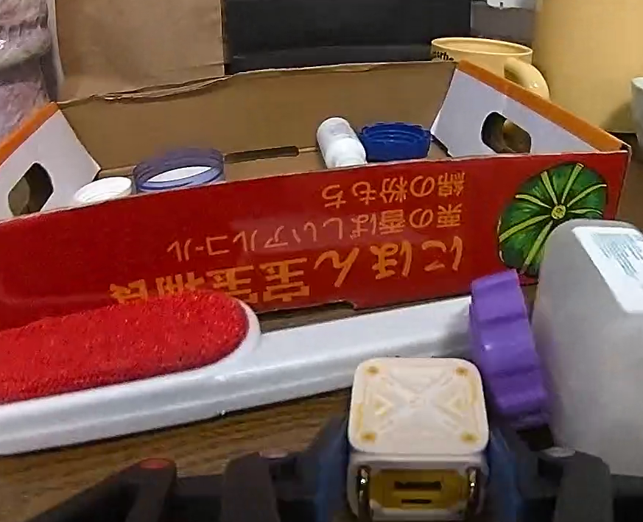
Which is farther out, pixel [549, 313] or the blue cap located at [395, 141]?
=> The blue cap located at [395, 141].
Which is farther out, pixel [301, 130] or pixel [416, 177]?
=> Pixel [301, 130].
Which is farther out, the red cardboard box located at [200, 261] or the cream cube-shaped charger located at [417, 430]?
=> The red cardboard box.
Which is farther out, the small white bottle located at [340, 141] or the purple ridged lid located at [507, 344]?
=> The small white bottle.
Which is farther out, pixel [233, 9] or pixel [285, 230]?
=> Pixel [233, 9].
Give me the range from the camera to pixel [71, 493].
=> Around 0.166 m.
